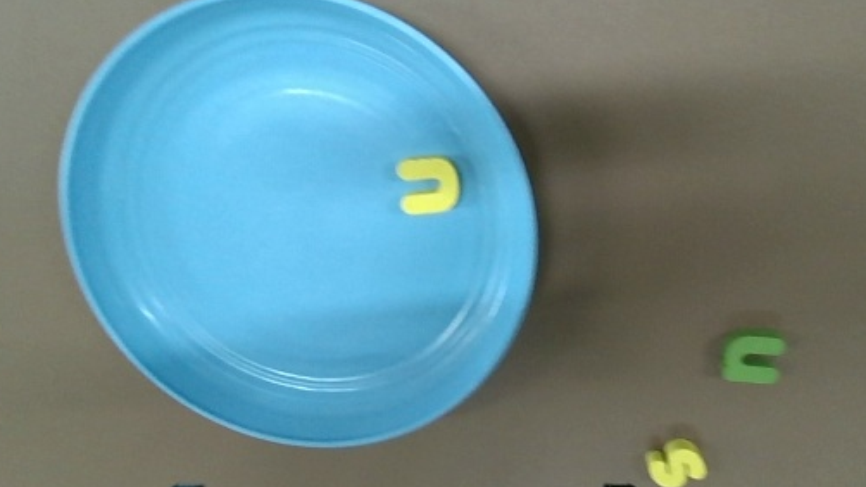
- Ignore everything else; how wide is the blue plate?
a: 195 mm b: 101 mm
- a
